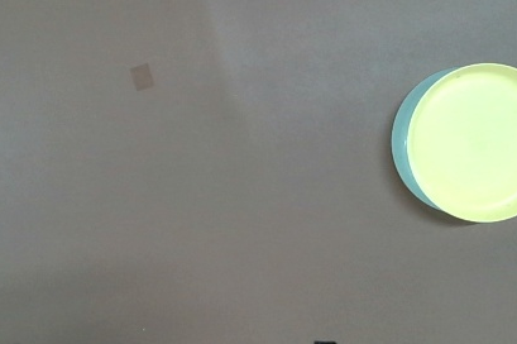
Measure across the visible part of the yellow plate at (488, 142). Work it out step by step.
Real size ≈ 18.6 cm
Edge pixels: (486, 63), (486, 221)
Size in the image = 221 − 63 = 158 px
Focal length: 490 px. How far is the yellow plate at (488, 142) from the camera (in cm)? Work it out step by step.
Distance from the camera = focal length × real size / size in the image = 490 × 18.6 / 158 = 57.7 cm
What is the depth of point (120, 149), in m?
0.613
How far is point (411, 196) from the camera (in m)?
0.604
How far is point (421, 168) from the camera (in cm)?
58.5
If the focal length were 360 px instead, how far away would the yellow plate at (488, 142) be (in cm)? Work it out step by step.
Distance from the camera = focal length × real size / size in the image = 360 × 18.6 / 158 = 42.4 cm
